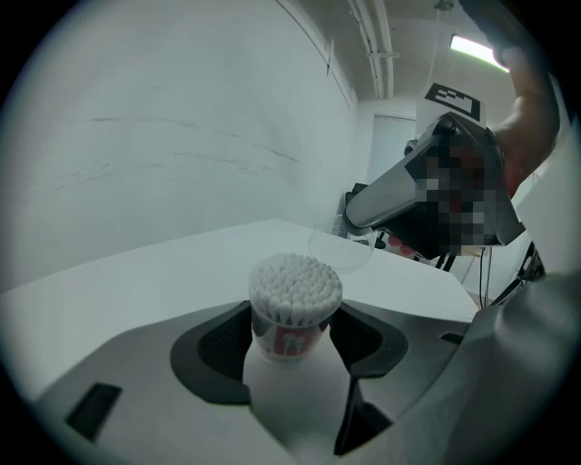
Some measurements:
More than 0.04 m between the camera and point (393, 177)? Yes
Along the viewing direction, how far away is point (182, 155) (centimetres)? 33 cm
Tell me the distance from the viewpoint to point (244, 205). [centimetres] 61 cm
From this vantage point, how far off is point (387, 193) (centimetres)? 9 cm
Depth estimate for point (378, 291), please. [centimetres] 18 cm
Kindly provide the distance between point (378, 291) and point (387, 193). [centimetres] 17 cm
